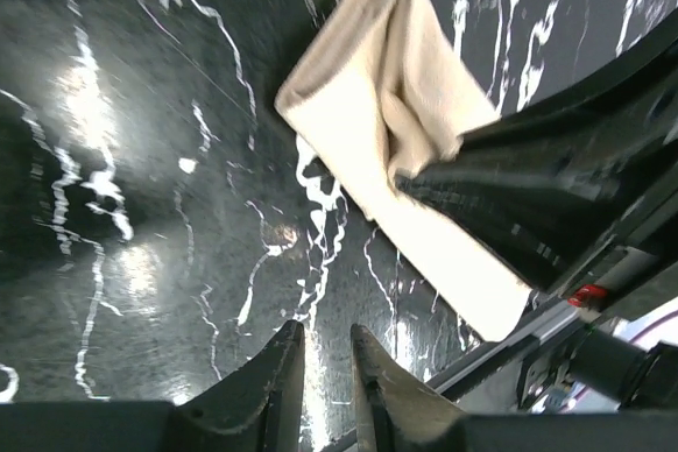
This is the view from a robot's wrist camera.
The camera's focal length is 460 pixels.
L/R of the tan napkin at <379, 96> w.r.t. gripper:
Right.
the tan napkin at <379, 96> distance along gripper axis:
10.0 centimeters.
